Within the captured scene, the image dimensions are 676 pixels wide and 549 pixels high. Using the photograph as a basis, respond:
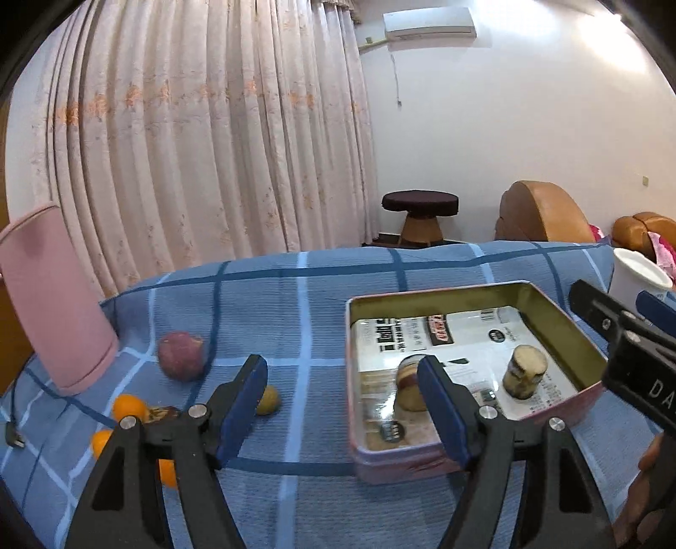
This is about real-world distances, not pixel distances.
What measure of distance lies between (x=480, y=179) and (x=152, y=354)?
2.51 meters

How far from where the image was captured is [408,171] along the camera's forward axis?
2.22m

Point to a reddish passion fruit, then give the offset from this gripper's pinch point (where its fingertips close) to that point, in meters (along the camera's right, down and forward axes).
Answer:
(182, 355), offset (-0.143, 0.023, 0.068)

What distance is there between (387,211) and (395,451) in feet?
8.39

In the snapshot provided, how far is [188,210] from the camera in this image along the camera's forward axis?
0.95 meters

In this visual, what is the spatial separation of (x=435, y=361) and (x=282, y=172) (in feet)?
4.61

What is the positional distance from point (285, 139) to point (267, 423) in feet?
4.85

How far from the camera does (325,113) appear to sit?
1.58 m

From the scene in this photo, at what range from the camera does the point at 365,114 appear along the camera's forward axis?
1.95 meters

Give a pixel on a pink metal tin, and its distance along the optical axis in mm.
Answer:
(549, 321), 191 mm

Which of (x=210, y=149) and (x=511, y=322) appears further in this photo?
(x=210, y=149)

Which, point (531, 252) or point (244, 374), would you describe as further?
point (531, 252)

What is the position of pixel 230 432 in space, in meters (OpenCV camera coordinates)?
(-0.035, 0.045, 0.069)

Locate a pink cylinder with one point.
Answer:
(51, 296)

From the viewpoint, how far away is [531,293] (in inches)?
8.69

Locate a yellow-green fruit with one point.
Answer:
(268, 400)

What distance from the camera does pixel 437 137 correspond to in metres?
1.94

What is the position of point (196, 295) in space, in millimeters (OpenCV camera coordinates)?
(-173, 5, 279)

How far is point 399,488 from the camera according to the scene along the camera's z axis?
12.2 cm

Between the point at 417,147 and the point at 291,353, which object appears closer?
the point at 291,353

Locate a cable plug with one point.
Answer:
[15, 439]

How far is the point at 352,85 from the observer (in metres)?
1.71
